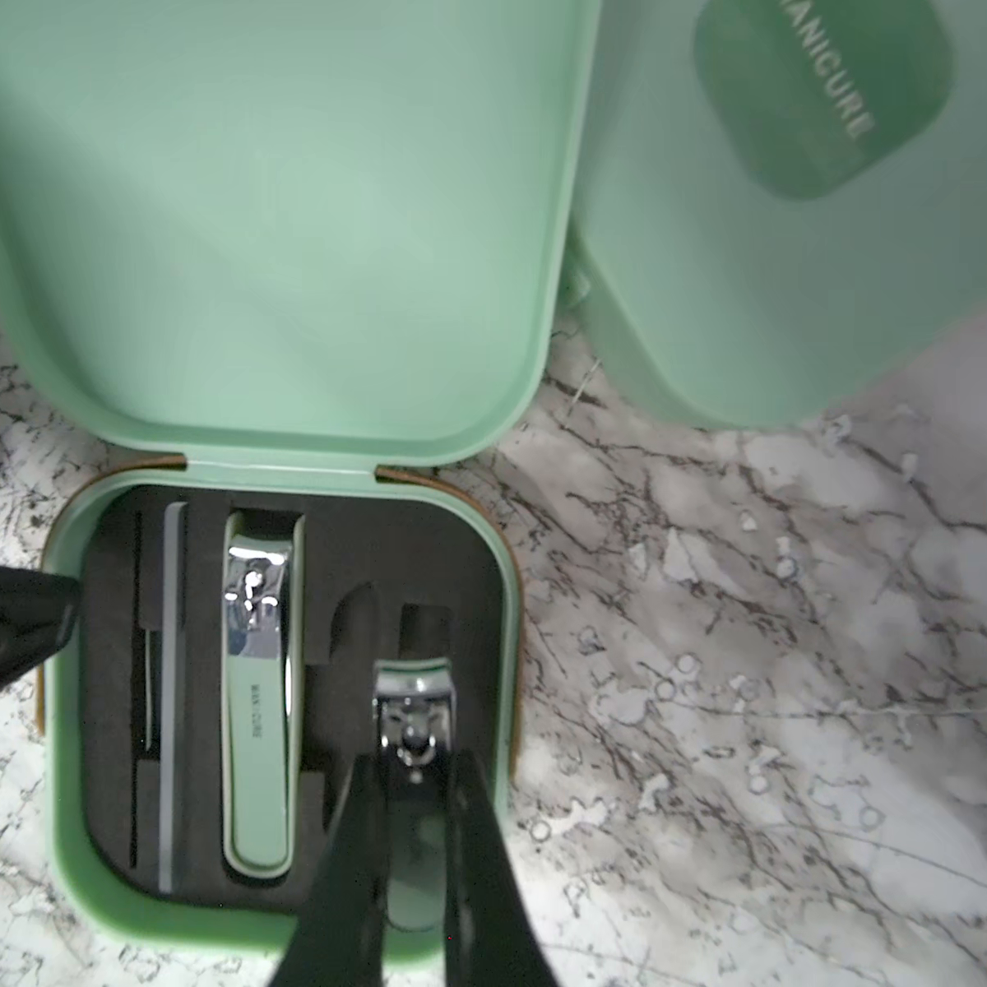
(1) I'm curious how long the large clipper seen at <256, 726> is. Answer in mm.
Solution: about 82 mm
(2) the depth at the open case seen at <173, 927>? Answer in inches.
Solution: about 5.3 in
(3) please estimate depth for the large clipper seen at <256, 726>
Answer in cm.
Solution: about 12.9 cm
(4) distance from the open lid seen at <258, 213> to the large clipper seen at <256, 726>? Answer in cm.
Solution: about 10.2 cm
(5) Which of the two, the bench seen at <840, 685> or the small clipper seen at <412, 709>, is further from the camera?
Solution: the bench
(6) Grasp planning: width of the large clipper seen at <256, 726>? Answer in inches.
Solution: about 0.7 in
